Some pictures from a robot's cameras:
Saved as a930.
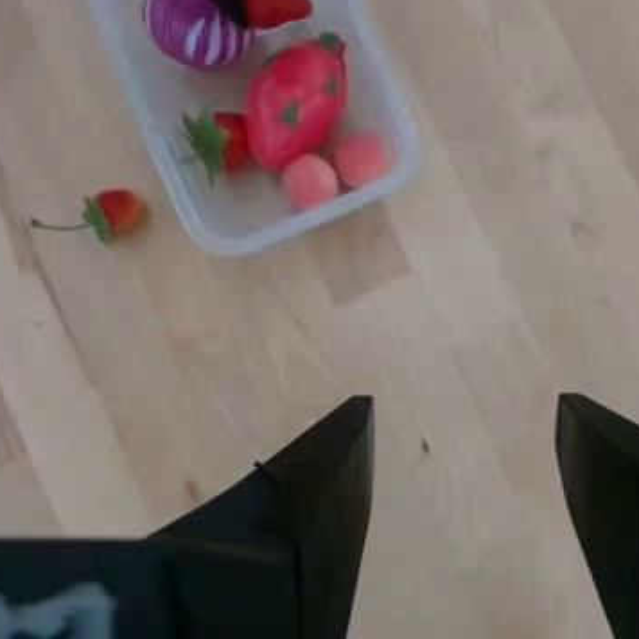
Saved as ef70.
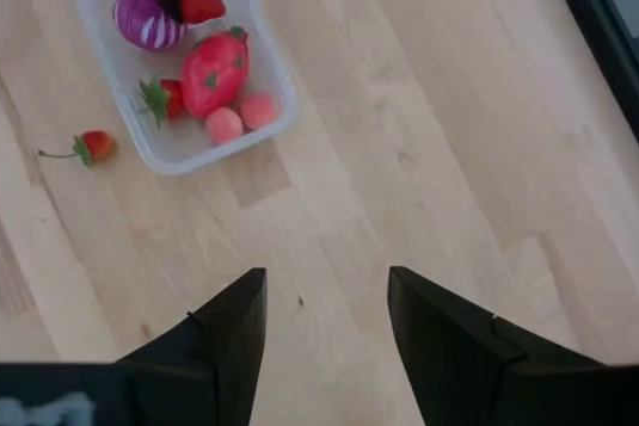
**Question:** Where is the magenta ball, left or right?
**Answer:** left

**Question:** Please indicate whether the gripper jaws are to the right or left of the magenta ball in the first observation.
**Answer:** right

